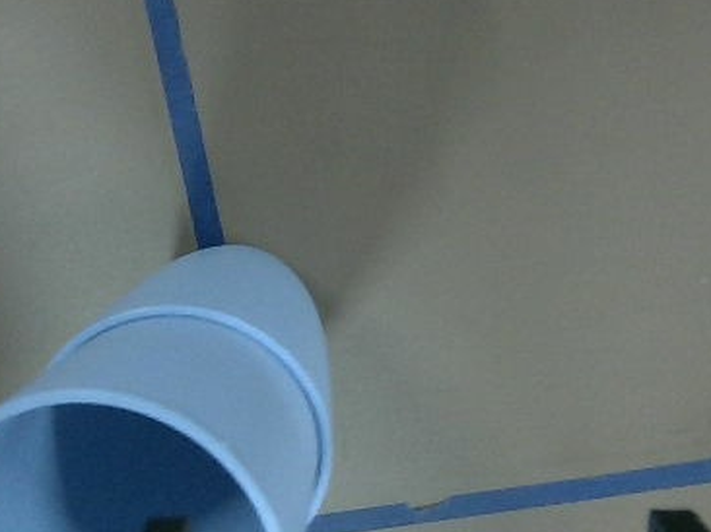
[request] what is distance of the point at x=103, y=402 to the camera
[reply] 17.7 cm.
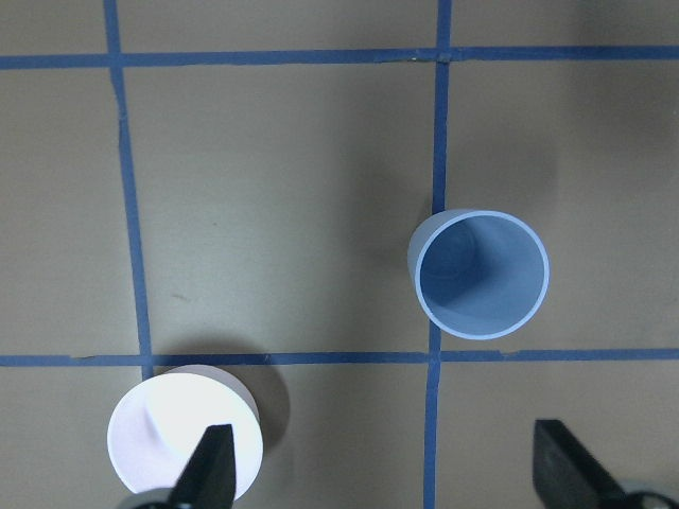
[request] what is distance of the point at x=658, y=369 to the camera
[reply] 40.7 cm.
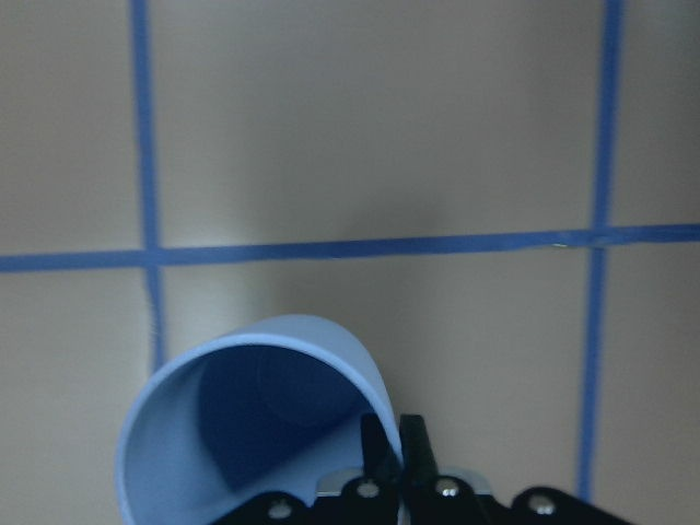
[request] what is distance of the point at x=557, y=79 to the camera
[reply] 26.5 cm.
